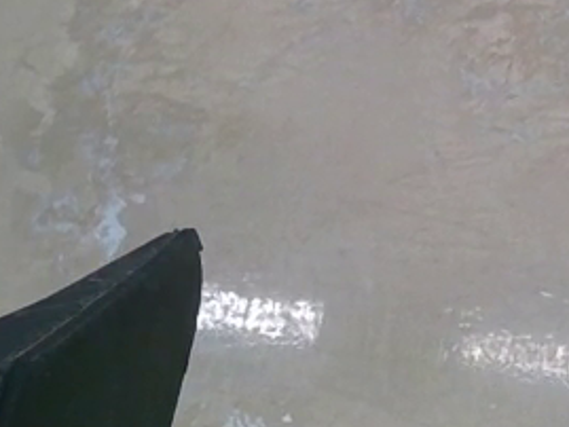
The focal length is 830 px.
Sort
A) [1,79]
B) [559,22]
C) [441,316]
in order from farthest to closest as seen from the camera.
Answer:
[1,79] → [559,22] → [441,316]

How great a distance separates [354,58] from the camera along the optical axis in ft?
1.305

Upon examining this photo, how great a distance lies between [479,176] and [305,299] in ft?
0.312

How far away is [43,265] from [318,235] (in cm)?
11.8

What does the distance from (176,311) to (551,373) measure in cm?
24.7

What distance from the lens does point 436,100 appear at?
38.6 centimetres

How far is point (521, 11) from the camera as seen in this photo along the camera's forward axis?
39.4 centimetres

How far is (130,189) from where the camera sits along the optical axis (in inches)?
15.42

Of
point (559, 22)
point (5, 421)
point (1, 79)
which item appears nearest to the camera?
point (5, 421)

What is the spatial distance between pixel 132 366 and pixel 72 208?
0.915 feet

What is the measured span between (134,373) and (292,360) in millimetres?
241

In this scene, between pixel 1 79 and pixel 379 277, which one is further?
pixel 1 79

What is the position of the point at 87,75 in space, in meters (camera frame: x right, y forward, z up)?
(-0.091, 0.411, 0.066)

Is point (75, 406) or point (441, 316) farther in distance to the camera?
point (441, 316)

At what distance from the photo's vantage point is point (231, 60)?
1.328ft

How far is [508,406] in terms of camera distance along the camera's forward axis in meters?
0.344

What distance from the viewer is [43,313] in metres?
0.112

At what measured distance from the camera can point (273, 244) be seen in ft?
1.234

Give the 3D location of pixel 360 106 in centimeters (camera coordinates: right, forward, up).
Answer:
(3.6, 39.0, 5.0)

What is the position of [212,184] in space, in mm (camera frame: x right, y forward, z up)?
(-31, 388, 14)

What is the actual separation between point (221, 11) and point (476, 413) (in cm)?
22.5

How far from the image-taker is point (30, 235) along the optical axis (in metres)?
0.391
